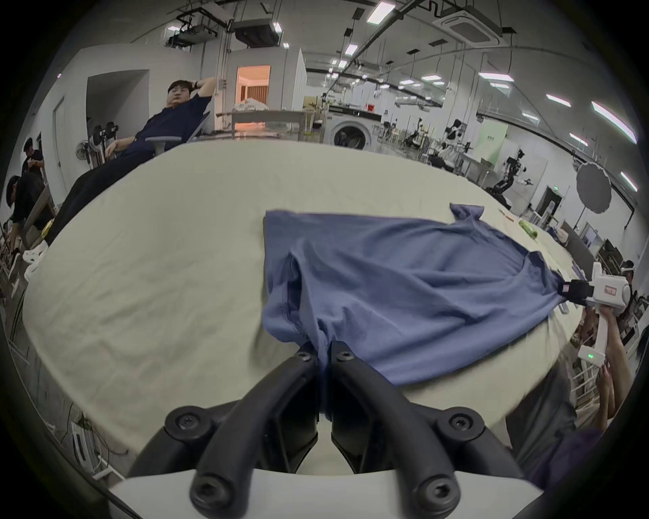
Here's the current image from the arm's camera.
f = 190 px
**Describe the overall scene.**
A wrist or hand-held camera looks across a cream-covered table with a blue garment lying on it, held by grippers. Behind it is a large, brightly lit indoor workspace with a front-loading washing machine, various equipment and a person leaning back on the left.

**From the camera, how far is point 218,388 in cm?**
12 cm or so.

**What distance is the shirt seen at 404,291 from the camera at in cm?**
18 cm or so.

**Find the depth of point 253,191. (Unit: cm)**
38 cm or so.

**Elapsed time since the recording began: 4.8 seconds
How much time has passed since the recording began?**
4.8 seconds

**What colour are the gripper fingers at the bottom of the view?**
The gripper fingers are black.

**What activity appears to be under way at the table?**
A piece of cloth is being gripped and spread out or folded on the table.

**Is it more than 30 cm from the camera to point 444,396? Reply YES or NO.**
NO

